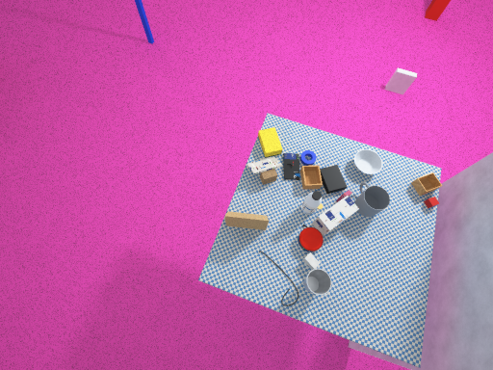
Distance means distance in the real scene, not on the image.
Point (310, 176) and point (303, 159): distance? about 75mm
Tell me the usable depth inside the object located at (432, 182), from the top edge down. about 42mm
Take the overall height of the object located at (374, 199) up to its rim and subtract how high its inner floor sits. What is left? about 81mm
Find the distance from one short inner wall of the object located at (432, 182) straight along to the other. about 68mm
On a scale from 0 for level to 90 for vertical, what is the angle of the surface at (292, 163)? about 4°
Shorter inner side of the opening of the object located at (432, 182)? about 54mm
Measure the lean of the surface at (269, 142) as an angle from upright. about 89°
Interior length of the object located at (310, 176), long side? about 73mm
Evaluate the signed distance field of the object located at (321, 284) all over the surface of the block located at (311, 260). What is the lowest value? about 15mm
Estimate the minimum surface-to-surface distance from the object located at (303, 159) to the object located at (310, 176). about 18mm
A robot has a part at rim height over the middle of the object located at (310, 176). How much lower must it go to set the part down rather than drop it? about 35mm
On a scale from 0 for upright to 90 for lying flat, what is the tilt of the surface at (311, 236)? about 90°
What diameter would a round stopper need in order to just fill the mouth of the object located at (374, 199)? about 90mm
